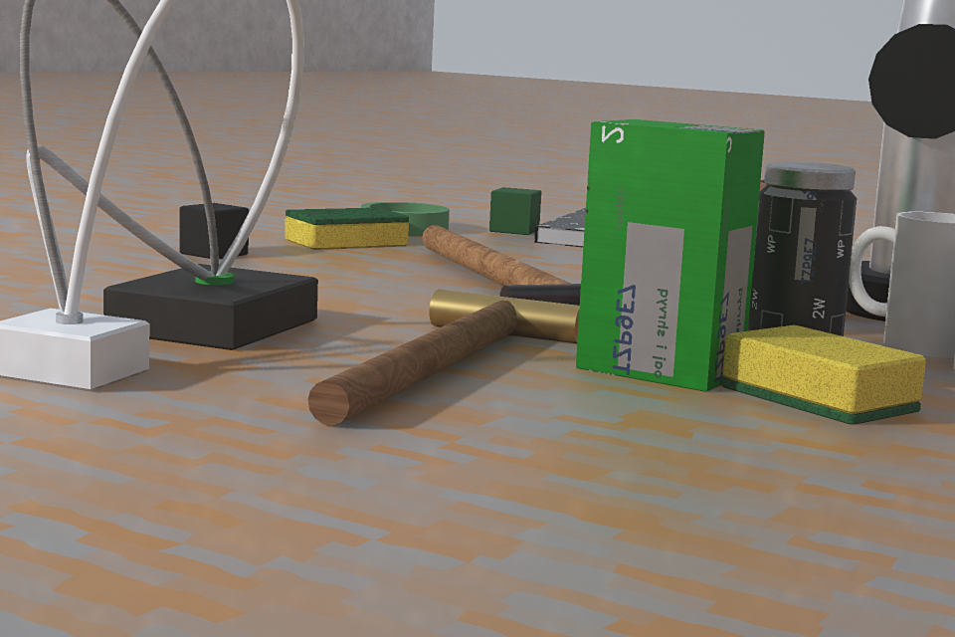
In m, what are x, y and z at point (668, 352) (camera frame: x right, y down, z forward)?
(0.121, 0.022, 0.941)

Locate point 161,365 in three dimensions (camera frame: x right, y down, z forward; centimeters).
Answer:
(-19.7, 2.9, 93.1)

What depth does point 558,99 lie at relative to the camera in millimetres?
4629

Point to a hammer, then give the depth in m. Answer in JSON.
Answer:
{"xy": [441, 348], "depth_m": 0.928}

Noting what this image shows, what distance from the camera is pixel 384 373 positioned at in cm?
85.1

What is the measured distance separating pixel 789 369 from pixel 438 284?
0.432 metres

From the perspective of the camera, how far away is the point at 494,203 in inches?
62.76

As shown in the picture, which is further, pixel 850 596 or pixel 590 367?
pixel 590 367

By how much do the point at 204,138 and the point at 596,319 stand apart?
1731 mm

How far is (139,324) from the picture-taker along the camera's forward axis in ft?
2.950

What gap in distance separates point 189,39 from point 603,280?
4543 millimetres

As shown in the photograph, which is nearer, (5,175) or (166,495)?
(166,495)

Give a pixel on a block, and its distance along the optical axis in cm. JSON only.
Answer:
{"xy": [514, 210], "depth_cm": 158.9}

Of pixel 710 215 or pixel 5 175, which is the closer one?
pixel 710 215

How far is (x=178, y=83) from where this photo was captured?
4452mm

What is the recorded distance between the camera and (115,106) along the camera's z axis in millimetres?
880

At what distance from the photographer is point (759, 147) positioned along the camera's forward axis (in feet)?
3.109

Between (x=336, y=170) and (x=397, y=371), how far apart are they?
1324 millimetres

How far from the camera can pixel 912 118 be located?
1.169m
